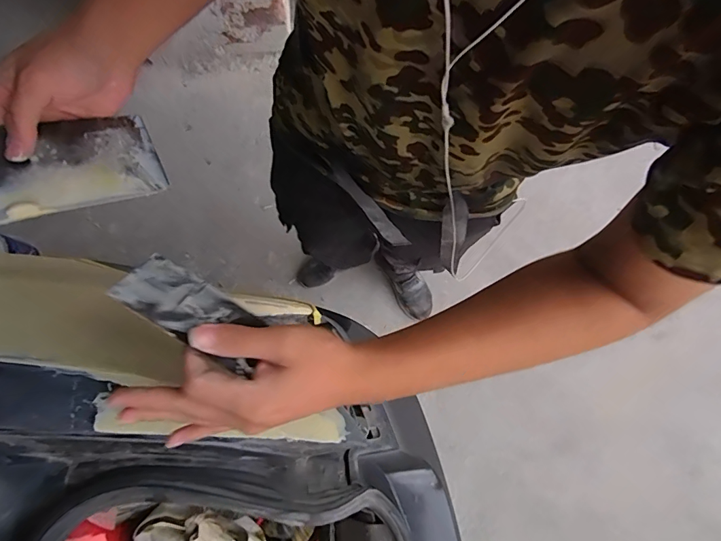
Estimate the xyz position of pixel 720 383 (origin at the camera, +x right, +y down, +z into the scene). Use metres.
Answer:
(1.122, 0.354, 1.418)

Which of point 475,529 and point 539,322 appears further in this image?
point 475,529

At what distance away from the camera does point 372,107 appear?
35.5cm

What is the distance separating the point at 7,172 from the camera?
11.79 inches

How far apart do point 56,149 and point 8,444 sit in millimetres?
264

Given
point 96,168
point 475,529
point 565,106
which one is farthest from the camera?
point 475,529

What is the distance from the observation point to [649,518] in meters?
1.33

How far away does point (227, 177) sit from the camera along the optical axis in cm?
144.5

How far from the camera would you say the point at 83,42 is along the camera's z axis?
0.31 meters

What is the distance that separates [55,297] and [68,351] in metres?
0.13

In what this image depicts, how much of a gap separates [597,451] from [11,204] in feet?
5.13

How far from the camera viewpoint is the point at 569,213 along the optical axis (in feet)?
4.77

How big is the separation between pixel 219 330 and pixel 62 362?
0.20 m

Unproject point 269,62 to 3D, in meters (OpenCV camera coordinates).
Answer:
(-0.335, -0.755, 1.524)

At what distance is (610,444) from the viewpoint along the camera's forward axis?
136.5 cm

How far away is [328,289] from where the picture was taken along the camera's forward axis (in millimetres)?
1377

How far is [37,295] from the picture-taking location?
46.0 cm

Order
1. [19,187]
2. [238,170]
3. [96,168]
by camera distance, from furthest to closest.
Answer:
[238,170]
[96,168]
[19,187]

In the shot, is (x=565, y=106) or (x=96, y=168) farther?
(x=96, y=168)

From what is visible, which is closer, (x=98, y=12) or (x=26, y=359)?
(x=98, y=12)

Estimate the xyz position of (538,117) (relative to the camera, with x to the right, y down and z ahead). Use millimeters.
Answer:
(115, -100, 286)

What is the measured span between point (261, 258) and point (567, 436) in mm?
1110

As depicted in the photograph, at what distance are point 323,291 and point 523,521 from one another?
89.9cm
